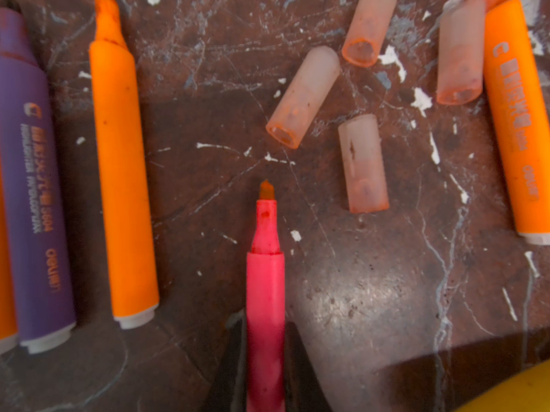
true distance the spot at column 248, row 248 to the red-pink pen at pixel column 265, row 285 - 0.9 inches.
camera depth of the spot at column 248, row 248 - 3.9 inches.
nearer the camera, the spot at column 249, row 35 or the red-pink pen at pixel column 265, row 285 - The red-pink pen at pixel column 265, row 285.
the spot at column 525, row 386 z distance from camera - 3.7 inches.
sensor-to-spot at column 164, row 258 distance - 3.7 inches.
